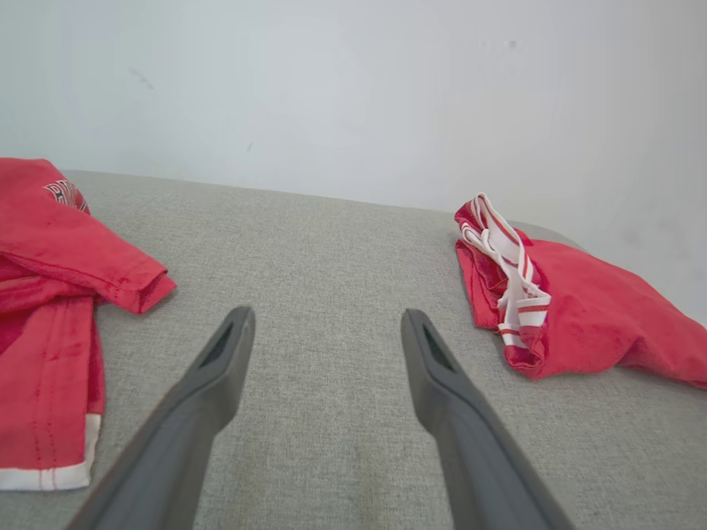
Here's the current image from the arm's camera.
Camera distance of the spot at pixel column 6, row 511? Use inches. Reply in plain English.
The spot at pixel column 6, row 511 sits 5.1 in from the camera.
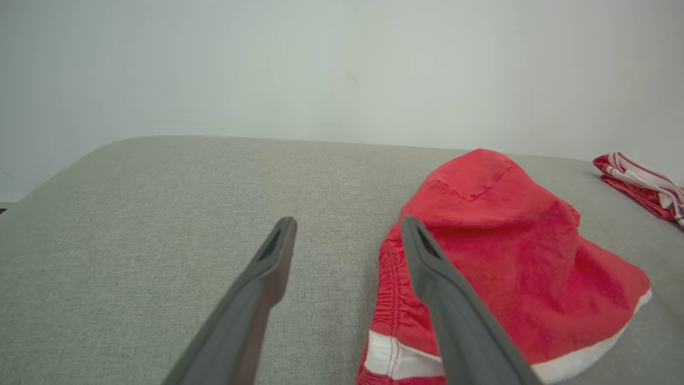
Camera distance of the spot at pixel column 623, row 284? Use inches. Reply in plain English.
The spot at pixel column 623, row 284 sits 8.1 in from the camera.
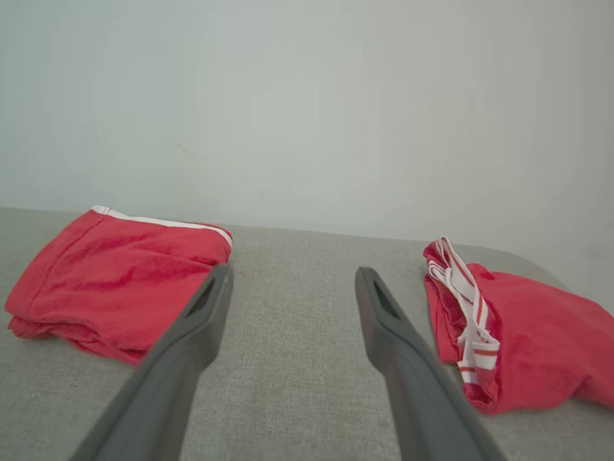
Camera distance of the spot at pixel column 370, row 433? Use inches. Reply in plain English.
The spot at pixel column 370, row 433 sits 7.8 in from the camera.
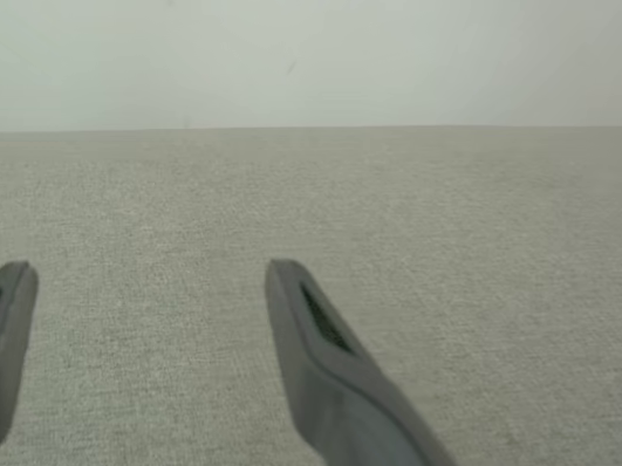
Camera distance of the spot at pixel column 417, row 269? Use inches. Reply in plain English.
The spot at pixel column 417, row 269 sits 12.5 in from the camera.
